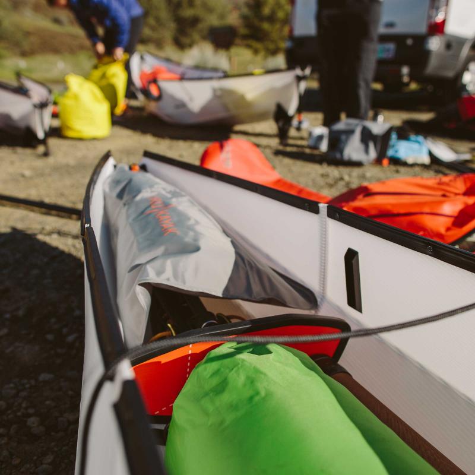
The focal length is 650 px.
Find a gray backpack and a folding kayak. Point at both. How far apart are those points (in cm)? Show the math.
Gray backpack: pixel (358, 141), depth ≈ 432.9 cm
Folding kayak: pixel (214, 92), depth ≈ 484.2 cm
Difference across the image ≈ 107.7 cm
Depth difference = 484.2 − 432.9 = 51.3 cm
Straight-line distance = √(difference across the image² + depth difference²) = √(107.7² + 51.3²) = 119.3 cm
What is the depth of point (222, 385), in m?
2.176
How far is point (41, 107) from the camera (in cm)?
438.2
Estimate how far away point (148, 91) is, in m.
5.234
